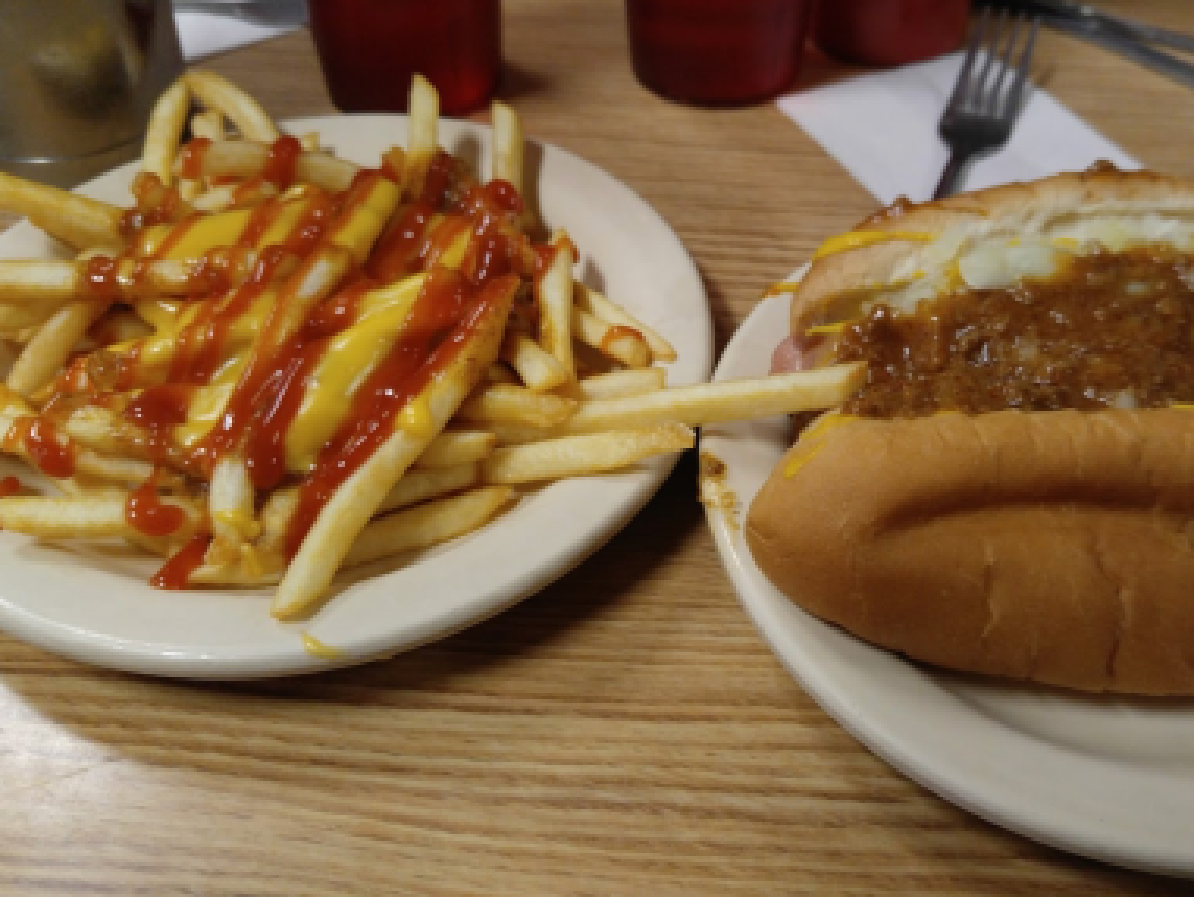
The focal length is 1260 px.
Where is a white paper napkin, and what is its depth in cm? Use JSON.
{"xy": [913, 142], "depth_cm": 44.3}
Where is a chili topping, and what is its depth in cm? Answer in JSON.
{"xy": [1142, 330], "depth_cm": 26.8}
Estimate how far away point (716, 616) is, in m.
0.281
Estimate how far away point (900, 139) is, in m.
0.445
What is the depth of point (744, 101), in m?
0.463
